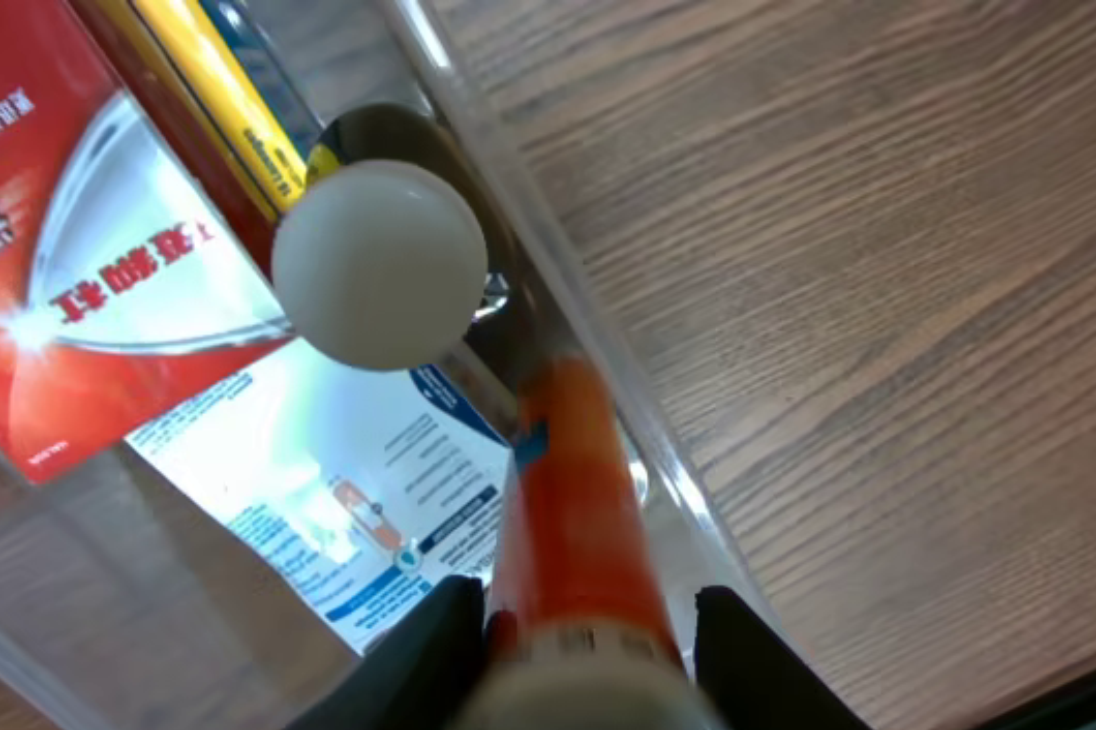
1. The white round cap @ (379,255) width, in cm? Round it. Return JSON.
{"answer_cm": 3}
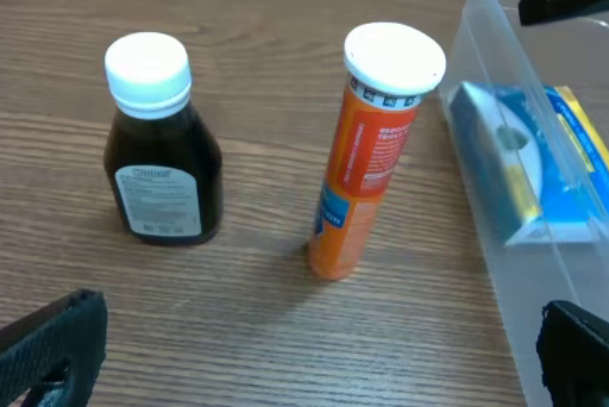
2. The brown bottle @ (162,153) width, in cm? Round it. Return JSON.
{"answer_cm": 4}
